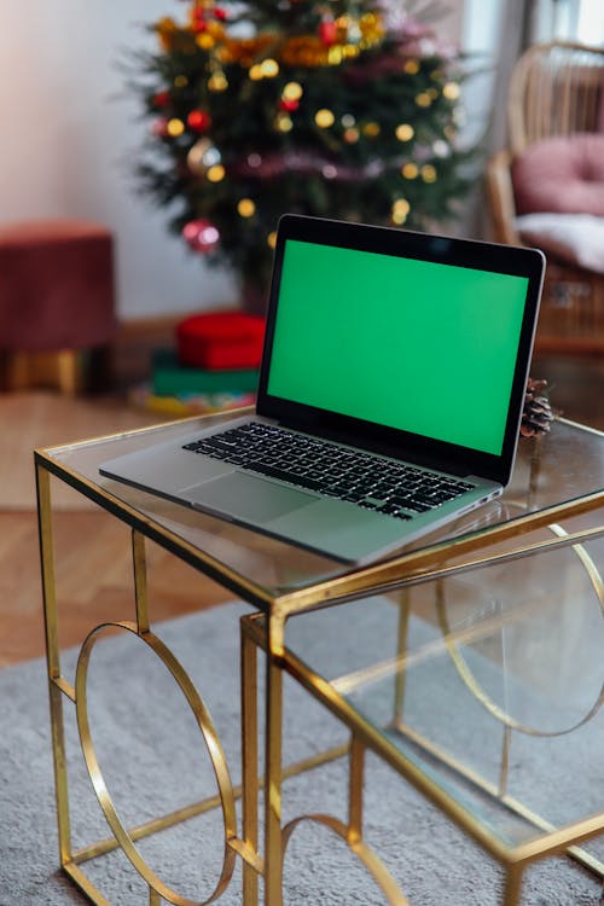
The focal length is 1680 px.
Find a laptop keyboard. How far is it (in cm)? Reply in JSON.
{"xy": [331, 470], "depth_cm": 149.5}
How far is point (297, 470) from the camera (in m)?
1.500
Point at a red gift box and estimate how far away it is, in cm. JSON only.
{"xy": [221, 340], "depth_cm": 312.0}
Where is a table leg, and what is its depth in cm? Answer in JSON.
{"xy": [54, 661], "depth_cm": 166.4}
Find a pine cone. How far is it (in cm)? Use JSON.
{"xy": [535, 410], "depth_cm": 157.4}
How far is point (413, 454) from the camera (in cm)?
152.1
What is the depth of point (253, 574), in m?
1.352
